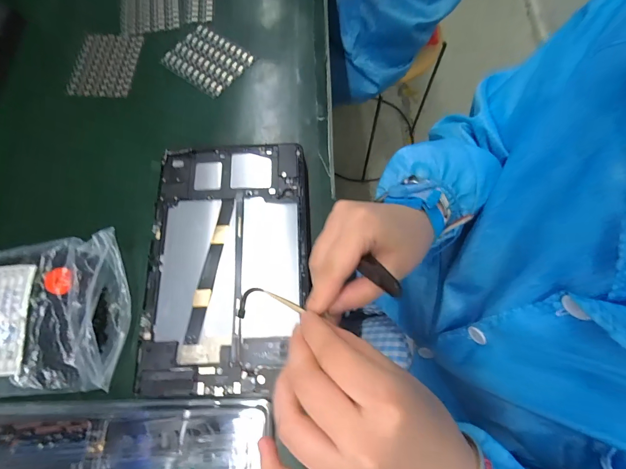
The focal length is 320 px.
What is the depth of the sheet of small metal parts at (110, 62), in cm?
41.5
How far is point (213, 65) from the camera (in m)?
0.408
